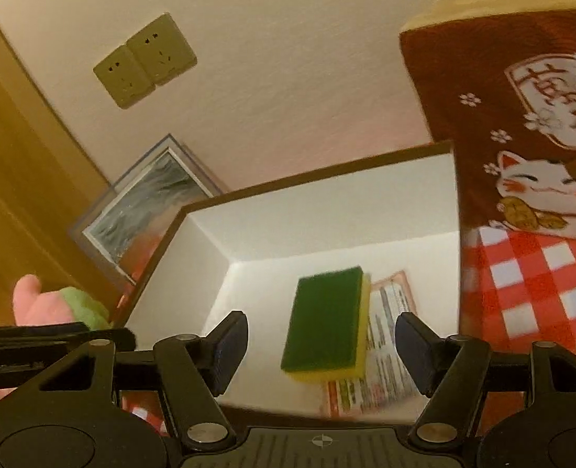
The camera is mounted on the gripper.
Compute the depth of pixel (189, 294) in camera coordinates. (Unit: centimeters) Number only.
47.8
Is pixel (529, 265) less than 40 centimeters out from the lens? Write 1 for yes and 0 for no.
1
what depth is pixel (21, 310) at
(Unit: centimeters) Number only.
44.4
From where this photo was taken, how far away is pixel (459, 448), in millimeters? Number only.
52
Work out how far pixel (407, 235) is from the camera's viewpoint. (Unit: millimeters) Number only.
409
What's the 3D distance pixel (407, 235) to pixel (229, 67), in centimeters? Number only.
33.2
